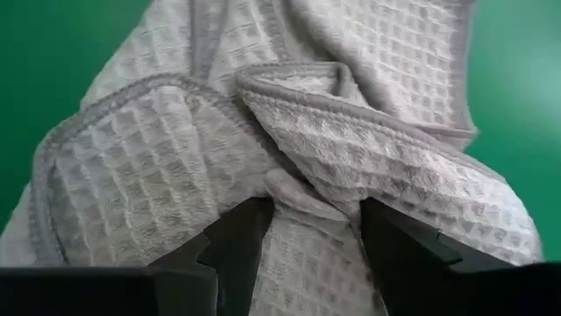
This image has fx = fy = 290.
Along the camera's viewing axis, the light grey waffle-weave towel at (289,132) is 90 mm out.
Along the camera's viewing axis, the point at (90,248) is 78 mm out.
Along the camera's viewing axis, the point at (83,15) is 101 mm out.
